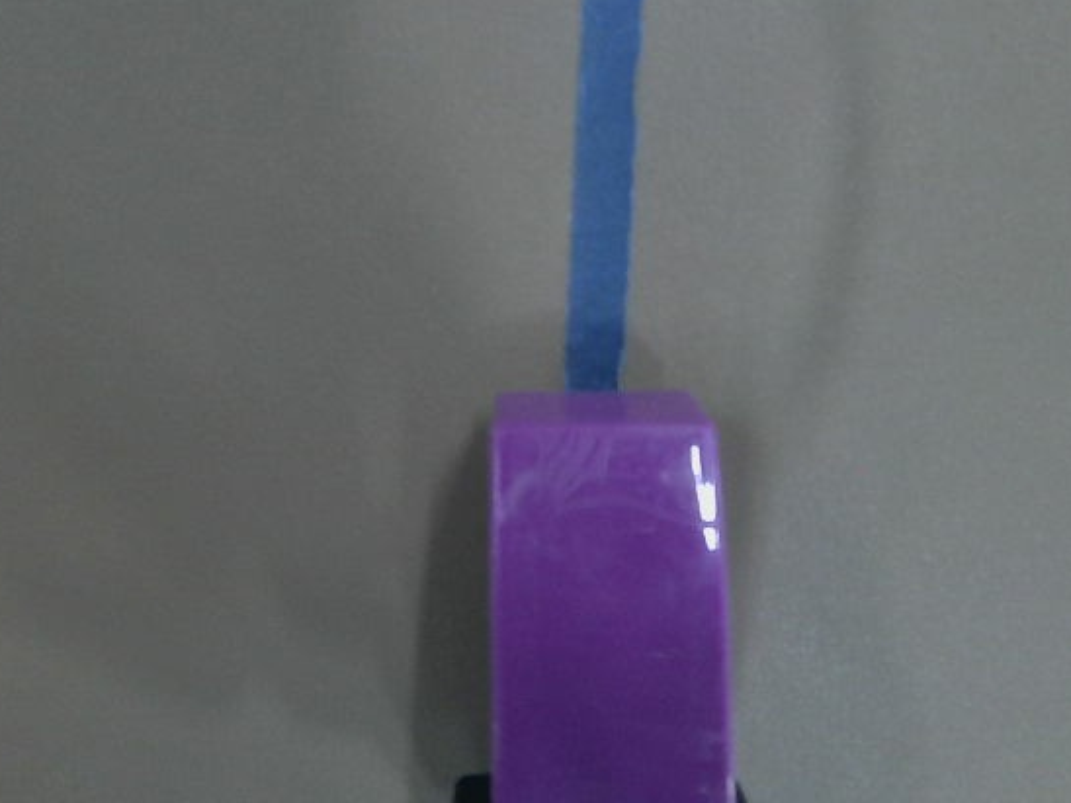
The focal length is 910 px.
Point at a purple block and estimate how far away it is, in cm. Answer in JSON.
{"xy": [608, 598], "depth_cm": 12.2}
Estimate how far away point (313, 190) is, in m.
0.15
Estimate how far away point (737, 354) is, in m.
0.15
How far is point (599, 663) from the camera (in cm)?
12.2
